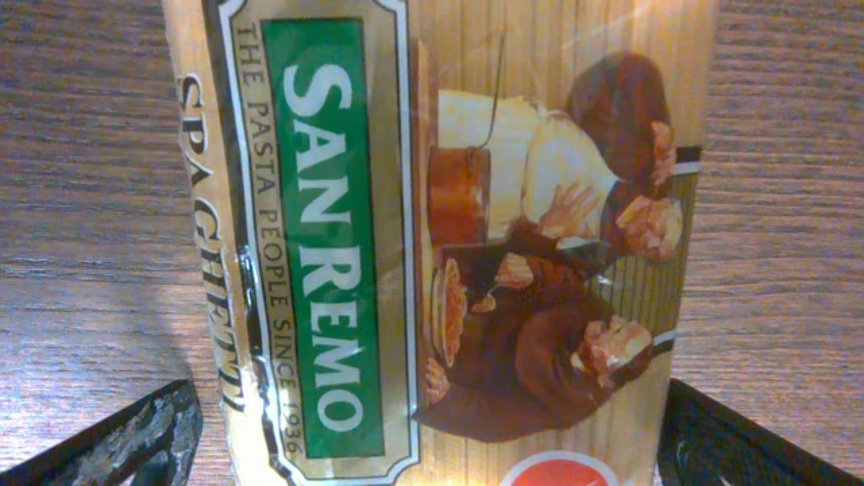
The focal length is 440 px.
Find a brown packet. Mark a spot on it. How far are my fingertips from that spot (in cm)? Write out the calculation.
Where the fingertips would meet: pixel (427, 402), depth ≈ 9.5 cm
Brown packet: pixel (439, 147), depth ≈ 5.9 cm
Ahead = object depth - fingertip depth = 5.9 - 9.5 = -3.6 cm
Right of the fingertips ≈ 0.2 cm
Down from the fingertips ≈ -4.7 cm
Distance = √(ahead² + right² + down²) = √((-3.6)² + 0.2² + (-4.7)²) = 5.9 cm
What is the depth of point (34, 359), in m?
0.092
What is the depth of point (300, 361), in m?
0.067
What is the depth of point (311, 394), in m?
0.069
